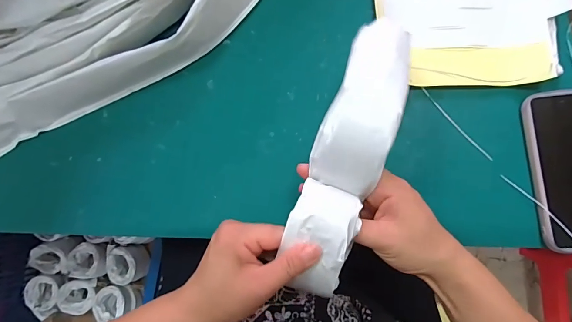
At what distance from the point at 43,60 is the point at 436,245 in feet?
1.366

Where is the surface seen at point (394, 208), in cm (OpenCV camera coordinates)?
(8.7, 3.8, 27.9)

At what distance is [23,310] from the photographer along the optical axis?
997 mm

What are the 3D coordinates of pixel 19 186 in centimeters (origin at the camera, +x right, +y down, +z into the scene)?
(-30.1, 2.9, 39.2)

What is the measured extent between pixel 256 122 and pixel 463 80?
235mm

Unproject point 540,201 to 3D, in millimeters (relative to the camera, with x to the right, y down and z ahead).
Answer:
(271, 43, 371)

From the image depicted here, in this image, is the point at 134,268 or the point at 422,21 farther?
the point at 134,268

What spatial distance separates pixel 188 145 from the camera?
391 millimetres

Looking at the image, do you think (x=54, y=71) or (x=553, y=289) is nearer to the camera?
(x=54, y=71)

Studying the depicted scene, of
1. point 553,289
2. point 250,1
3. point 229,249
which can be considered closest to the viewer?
point 229,249

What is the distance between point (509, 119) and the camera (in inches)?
15.31

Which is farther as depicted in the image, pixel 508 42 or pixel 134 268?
pixel 134 268

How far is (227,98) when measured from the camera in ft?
1.304

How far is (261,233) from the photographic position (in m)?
0.271

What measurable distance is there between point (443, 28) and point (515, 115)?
12.7 cm

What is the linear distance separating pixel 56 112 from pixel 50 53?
7.1cm

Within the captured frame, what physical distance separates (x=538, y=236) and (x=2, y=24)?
0.612 metres

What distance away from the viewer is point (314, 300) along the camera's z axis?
415 mm

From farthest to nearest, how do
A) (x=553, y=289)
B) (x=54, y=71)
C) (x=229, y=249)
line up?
(x=553, y=289) > (x=54, y=71) > (x=229, y=249)

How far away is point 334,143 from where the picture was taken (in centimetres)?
27.3

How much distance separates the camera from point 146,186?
15.15 inches

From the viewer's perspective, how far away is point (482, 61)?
0.389m

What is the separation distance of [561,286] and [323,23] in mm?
1009
